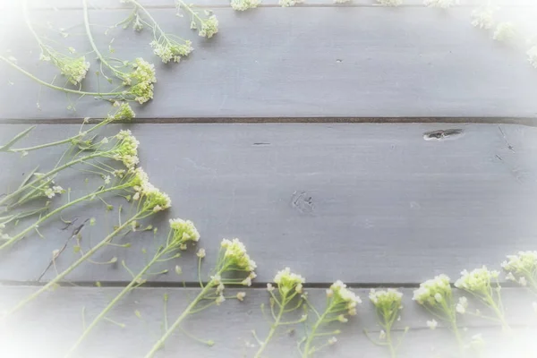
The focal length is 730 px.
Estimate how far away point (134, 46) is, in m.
0.404
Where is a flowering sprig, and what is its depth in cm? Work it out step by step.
Position in the image: (439, 303)
Edges: (427, 280), (463, 354)
Size in the image = sqrt((463 - 427)^2 + (354 - 280)^2) = 82 px
True size: about 3.8 cm
Distance = focal length * true size / size in the image = 730 * 3.8 / 82 = 33.8 cm
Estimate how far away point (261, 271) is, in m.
0.351
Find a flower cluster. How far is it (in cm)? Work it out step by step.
Position in the image: (477, 280)
Edges: (455, 285), (498, 275)
Size in the image = sqrt((498 - 455)^2 + (285 - 275)^2) = 44 px
True size: about 2.1 cm
Distance = focal length * true size / size in the image = 730 * 2.1 / 44 = 34.8 cm
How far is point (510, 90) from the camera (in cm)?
38.2
